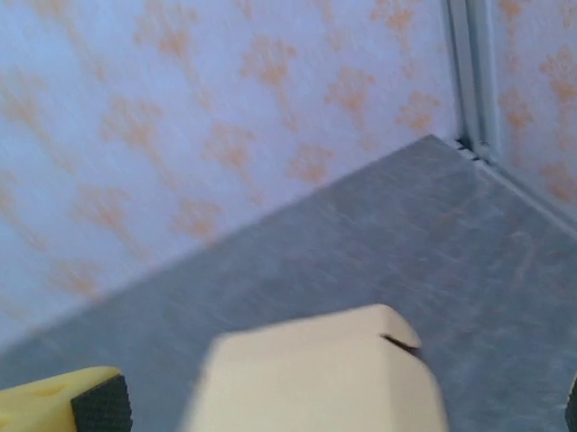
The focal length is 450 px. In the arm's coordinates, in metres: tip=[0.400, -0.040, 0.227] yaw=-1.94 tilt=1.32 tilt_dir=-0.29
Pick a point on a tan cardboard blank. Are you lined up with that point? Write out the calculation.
Tan cardboard blank: pixel (310, 406)
Where the gripper would land if lowered vertically: below the picture
Offset right in the picture ≈ -0.079 m
Offset up in the picture ≈ 0.096 m
Picture right, in the arm's axes = (cos(yaw), sin(yaw)) = (cos(-1.94), sin(-1.94)) = (-0.361, -0.933)
Picture up, in the arm's axes = (-sin(yaw), cos(yaw)) = (0.933, -0.361)
Move = offset right * picture right + offset up * picture up = -0.079 * (-0.361, -0.933) + 0.096 * (0.933, -0.361) = (0.118, 0.039) m
New position = tip + move = (0.400, -0.040) + (0.118, 0.039) = (0.518, -0.001) m
Distance to move = sqrt(0.118^2 + 0.039^2) = 0.124 m
Lined up (within 0.02 m)? 0.124 >= 0.02, so no
